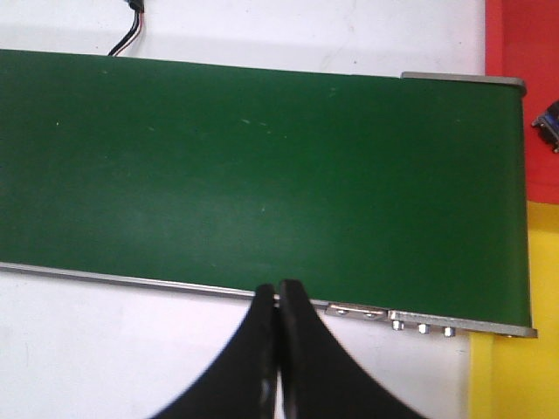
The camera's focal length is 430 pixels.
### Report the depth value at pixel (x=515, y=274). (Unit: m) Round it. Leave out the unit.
0.24

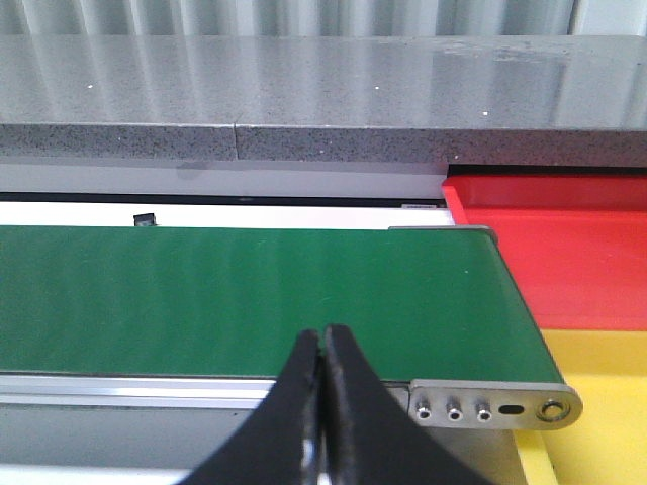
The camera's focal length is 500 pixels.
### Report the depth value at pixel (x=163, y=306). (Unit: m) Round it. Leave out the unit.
0.29

